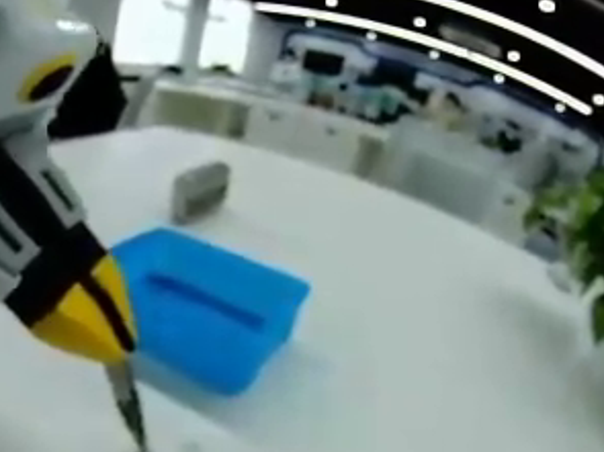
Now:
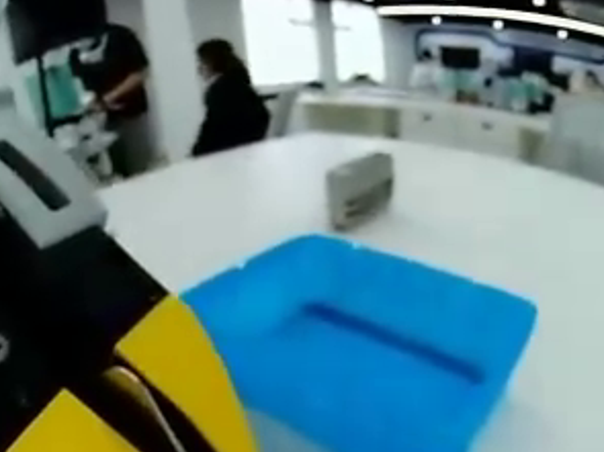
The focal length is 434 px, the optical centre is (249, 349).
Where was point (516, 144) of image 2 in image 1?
[355, 152]
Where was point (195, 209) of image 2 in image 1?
hidden
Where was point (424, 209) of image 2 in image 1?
[252, 209]
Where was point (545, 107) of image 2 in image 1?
[394, 118]
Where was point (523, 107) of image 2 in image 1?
[374, 115]
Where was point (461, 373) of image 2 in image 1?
[255, 326]
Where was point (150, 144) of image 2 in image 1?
hidden
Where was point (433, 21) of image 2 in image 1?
[306, 23]
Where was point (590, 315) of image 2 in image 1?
[364, 298]
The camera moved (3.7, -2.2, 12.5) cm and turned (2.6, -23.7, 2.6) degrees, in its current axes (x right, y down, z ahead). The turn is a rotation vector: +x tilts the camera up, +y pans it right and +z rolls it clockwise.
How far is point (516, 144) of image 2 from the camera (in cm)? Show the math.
In image 1: (355, 152)
Lens distortion: too large to triangulate
Estimated depth ~ 185.7 cm
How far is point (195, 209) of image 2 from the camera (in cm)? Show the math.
In image 1: hidden, so can't triangulate
Estimated depth ~ 56.9 cm
